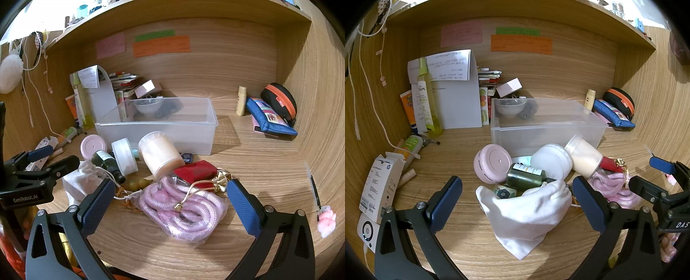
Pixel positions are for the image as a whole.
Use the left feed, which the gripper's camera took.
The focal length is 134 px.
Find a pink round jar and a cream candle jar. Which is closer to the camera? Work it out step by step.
Pink round jar: pixel (93, 146), depth ≈ 25.0 cm
Cream candle jar: pixel (159, 155), depth ≈ 19.9 cm
Depths: 19.9 < 25.0
Closer to the camera: cream candle jar
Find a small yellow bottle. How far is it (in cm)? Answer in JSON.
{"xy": [241, 101], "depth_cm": 37.2}
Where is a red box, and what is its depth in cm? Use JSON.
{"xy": [195, 172], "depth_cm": 19.2}
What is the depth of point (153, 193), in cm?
17.5
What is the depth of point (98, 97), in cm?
39.3
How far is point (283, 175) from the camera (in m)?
0.188
